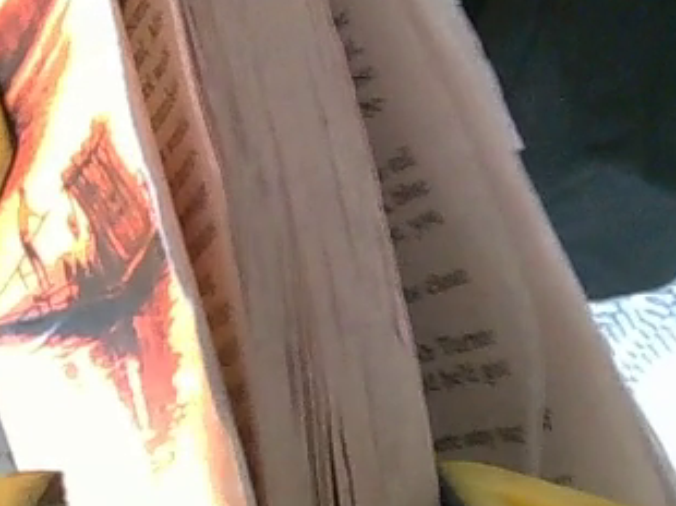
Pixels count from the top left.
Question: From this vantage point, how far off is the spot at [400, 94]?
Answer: approx. 9.2 cm

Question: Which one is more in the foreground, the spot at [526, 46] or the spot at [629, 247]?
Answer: the spot at [526, 46]

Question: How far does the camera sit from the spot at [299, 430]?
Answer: approx. 7.5 cm

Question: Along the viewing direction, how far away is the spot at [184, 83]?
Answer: approx. 7.4 cm

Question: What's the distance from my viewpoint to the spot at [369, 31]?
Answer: approx. 9.3 cm

